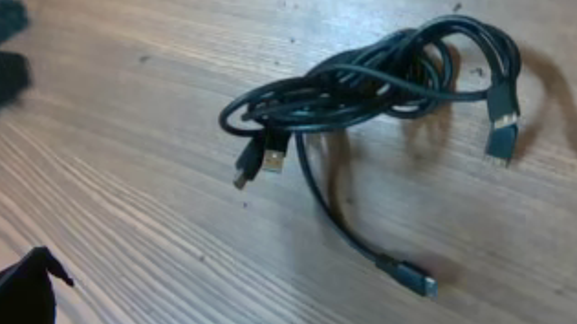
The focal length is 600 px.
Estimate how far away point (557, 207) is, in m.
0.33
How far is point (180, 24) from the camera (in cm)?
54.5
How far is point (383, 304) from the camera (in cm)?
36.4
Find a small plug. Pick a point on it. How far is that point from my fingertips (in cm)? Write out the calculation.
Where the fingertips would meet: pixel (342, 293), depth ≈ 9.5 cm
Small plug: pixel (400, 270), depth ≈ 35.3 cm
Forward = object depth − fingertip depth = 35.3 − 9.5 = 25.8 cm
Right of the fingertips ≈ 3.4 cm
Down from the fingertips ≈ 8.1 cm
Total distance = √(forward² + right² + down²) = √(25.8² + 3.4² + 8.1²) = 27.3 cm
